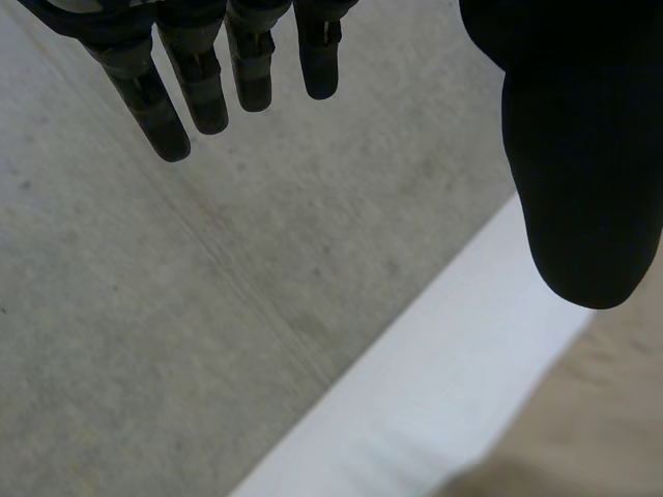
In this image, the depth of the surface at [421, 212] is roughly 0.739 metres.
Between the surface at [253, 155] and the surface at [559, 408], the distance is 0.517 metres.
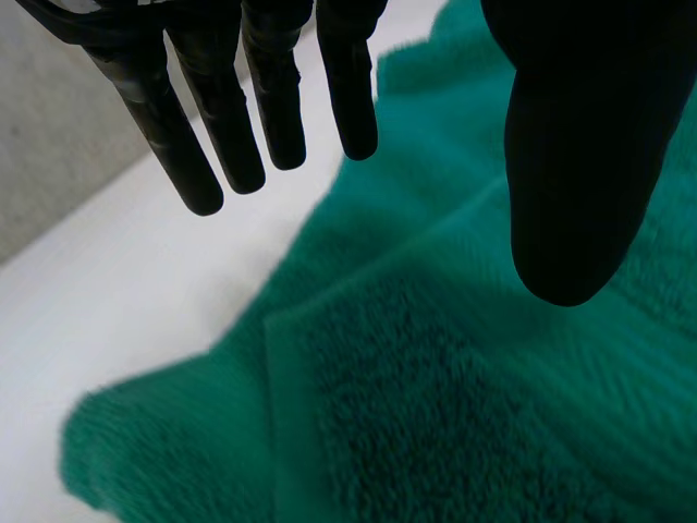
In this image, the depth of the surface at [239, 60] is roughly 0.581 metres.
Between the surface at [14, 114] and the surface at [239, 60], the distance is 0.271 metres.
